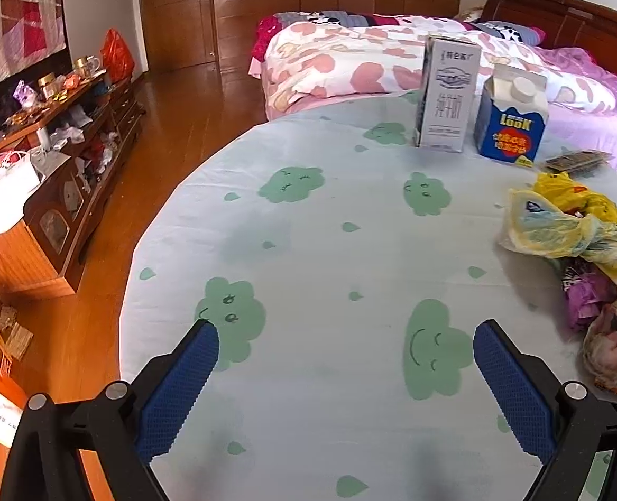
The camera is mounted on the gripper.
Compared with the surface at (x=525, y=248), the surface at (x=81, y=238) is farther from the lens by 34 in.
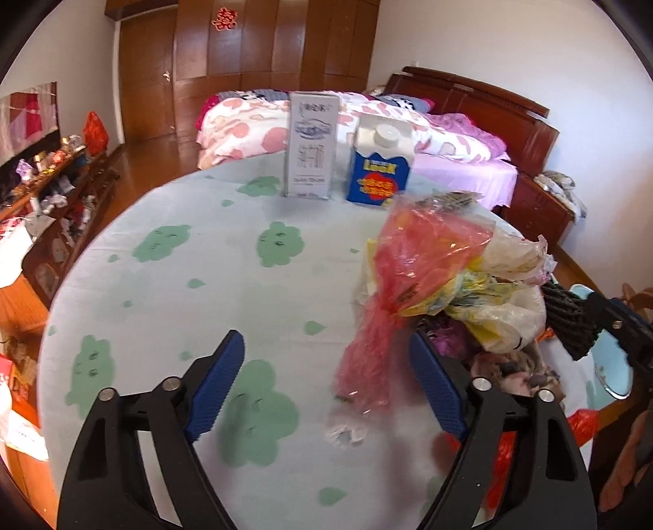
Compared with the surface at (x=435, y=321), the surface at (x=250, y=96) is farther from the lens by 48 in.
